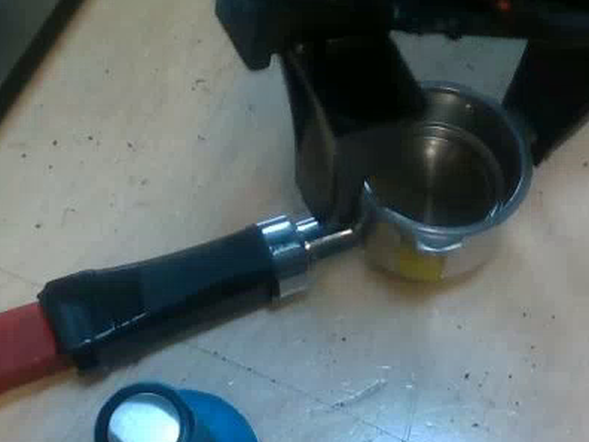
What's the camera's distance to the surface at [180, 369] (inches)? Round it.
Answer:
12 in
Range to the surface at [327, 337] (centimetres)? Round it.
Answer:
30 cm
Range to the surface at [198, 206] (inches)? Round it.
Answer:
13 in
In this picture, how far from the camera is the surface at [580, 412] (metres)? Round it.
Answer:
0.29 m
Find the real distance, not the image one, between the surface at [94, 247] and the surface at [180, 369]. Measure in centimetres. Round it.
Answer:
5 cm
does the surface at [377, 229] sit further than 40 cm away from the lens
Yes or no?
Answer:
No
